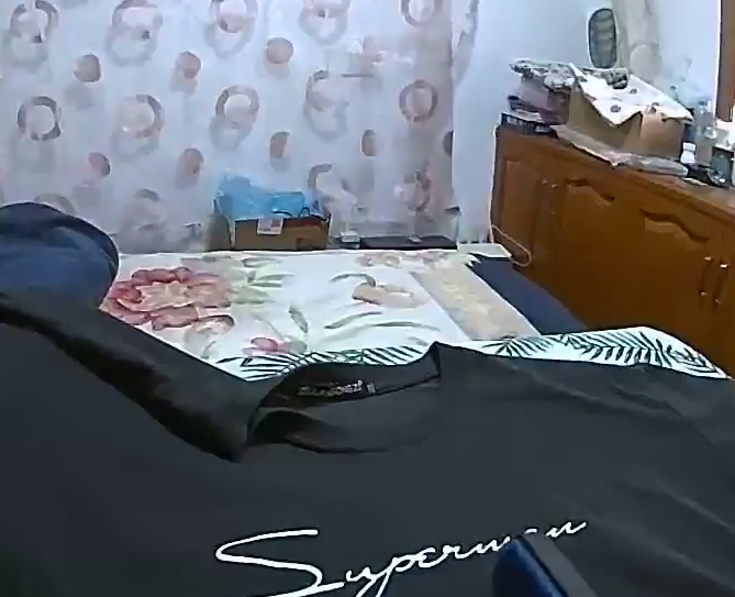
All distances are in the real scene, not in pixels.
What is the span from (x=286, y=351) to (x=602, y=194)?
1.25 meters

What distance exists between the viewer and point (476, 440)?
429 mm

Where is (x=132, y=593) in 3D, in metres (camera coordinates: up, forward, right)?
(-0.129, 0.262, -0.099)

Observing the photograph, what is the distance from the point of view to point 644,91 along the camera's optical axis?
1.99 m

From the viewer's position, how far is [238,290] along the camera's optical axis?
139.2cm

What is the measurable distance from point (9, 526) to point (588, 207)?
79.31 inches

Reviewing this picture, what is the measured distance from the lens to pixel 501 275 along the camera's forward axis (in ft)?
5.36

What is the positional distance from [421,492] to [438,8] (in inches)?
85.13

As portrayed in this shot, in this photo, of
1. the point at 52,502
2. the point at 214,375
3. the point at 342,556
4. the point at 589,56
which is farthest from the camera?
the point at 589,56

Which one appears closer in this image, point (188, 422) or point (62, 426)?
point (62, 426)

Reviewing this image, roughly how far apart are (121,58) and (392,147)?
0.96 m

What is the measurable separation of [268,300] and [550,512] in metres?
1.04

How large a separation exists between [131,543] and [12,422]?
7.8 centimetres

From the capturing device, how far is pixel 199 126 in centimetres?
211.0

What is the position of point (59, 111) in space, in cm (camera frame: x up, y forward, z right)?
(61.2, 192.8, -94.8)

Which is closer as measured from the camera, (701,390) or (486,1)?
(701,390)

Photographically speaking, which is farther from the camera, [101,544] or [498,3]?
[498,3]

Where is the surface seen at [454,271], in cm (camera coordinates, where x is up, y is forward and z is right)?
(6.7, 162.6, 21.1)

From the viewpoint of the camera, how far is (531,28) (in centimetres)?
238.3

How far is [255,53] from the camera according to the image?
6.868ft

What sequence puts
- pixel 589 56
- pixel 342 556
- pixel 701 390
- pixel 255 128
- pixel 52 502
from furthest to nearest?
pixel 589 56
pixel 255 128
pixel 701 390
pixel 342 556
pixel 52 502

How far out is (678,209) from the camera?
5.401ft

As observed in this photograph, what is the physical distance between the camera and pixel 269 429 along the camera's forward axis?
1.272 ft
